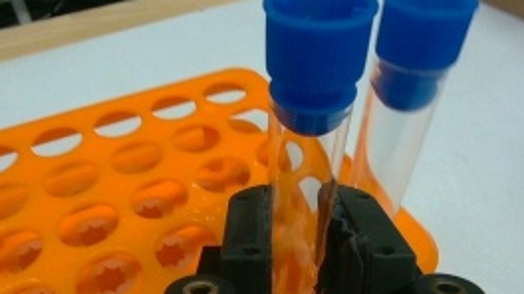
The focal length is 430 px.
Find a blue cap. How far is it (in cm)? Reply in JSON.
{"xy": [320, 12], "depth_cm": 5.6}
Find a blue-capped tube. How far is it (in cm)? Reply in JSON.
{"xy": [429, 8], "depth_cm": 7.3}
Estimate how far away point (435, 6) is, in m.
0.073
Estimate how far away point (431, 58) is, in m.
0.076
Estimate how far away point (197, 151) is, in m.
0.153
